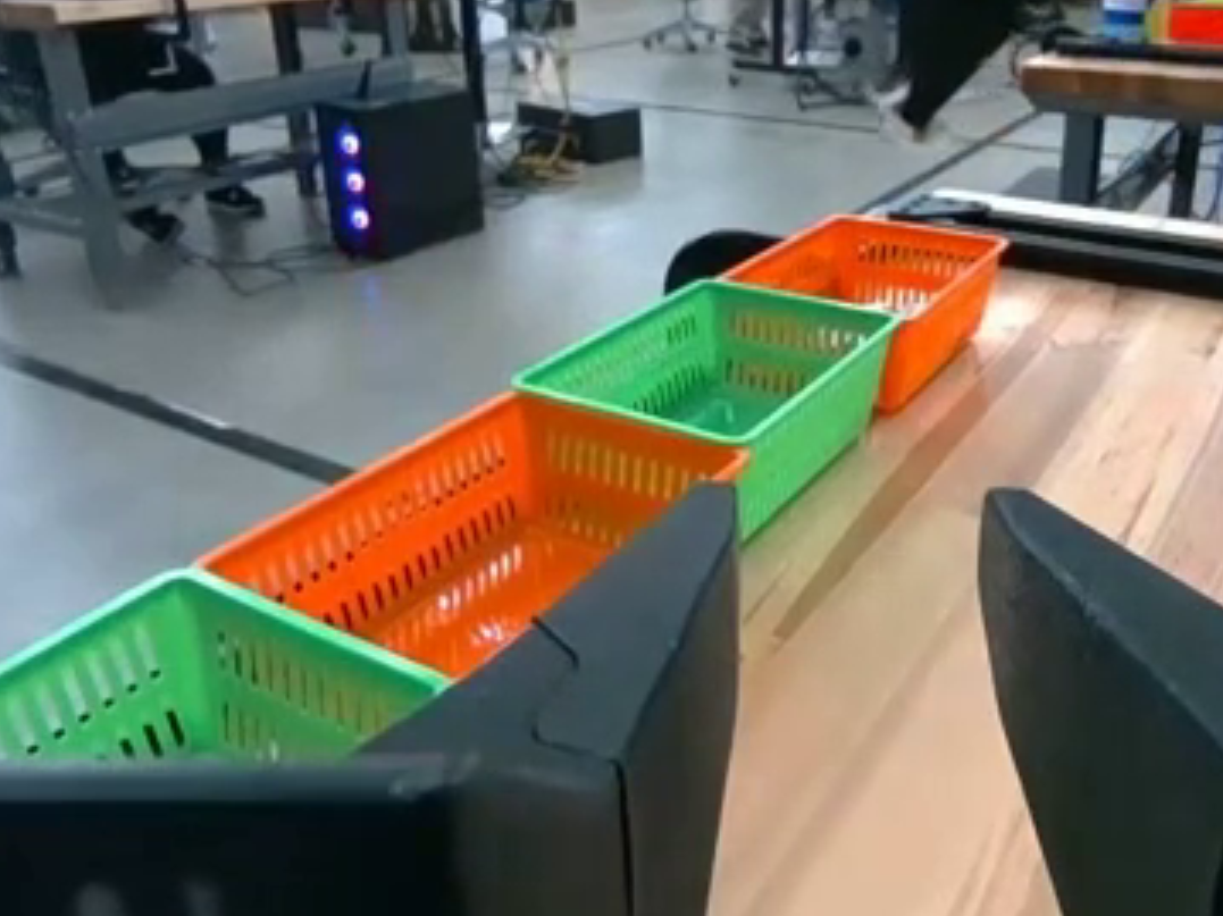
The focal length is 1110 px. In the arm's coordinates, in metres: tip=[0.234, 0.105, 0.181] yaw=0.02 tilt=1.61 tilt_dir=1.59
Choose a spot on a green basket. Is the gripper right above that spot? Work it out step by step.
Green basket: at (192, 675)
Where the gripper would land: below the picture
Offset right in the picture: about -0.181 m
Offset up in the picture: about 0.178 m
Picture right, in the arm's axes = (cos(yaw), sin(yaw)) = (cos(0.02), sin(0.02)) = (1.000, 0.020)
Picture up, in the arm's axes = (-sin(yaw), cos(yaw)) = (-0.020, 1.000)
Move = offset right * picture right + offset up * picture up = -0.181 * (1.000, 0.020) + 0.178 * (-0.020, 1.000) = (-0.185, 0.174) m
Target = tip + move = (0.234, 0.105) + (-0.185, 0.174) = (0.049, 0.279) m
Distance to move = sqrt((-0.185)^2 + 0.174^2) = 0.254 m
Lined up (within 0.02 m)? 0.254 >= 0.02, so no
